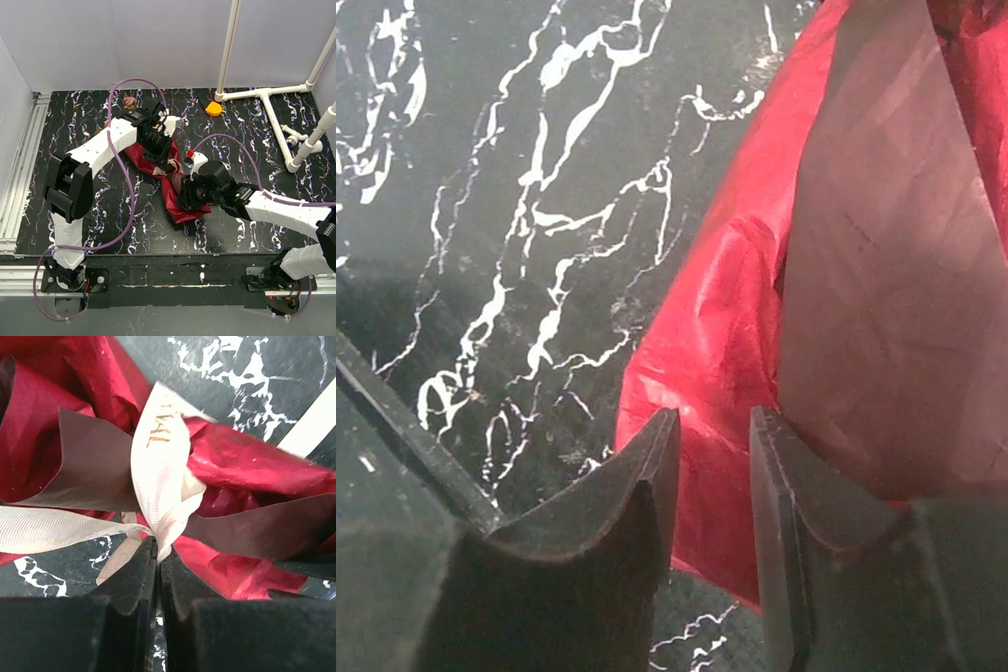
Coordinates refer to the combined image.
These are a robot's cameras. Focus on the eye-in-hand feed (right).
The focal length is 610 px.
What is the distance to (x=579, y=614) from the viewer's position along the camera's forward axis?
0.054 meters

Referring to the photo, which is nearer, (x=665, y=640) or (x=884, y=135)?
(x=884, y=135)

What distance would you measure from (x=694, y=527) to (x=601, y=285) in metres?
0.132

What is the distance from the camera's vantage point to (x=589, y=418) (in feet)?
0.860

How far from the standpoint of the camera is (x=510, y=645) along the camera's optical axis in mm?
47

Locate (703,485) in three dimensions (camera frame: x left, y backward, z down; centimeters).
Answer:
(-0.8, -15.0, 3.7)

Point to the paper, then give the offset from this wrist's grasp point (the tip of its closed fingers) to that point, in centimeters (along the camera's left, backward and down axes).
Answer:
[911,280], offset (-4.0, 3.9, -3.0)

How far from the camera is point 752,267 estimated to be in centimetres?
14.9

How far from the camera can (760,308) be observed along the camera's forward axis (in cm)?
15.0

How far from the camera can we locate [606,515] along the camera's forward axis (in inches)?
3.17

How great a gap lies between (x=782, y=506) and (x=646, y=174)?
18.2cm

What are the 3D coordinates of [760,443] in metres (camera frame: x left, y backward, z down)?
(-0.017, -0.117, 0.021)

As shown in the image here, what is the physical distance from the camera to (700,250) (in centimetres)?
15.6

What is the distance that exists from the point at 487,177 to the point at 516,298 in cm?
5.8

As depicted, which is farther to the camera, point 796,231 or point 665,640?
point 665,640

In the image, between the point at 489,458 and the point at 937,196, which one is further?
the point at 489,458

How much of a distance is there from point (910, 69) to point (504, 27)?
22.4 cm

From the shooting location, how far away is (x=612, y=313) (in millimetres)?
254
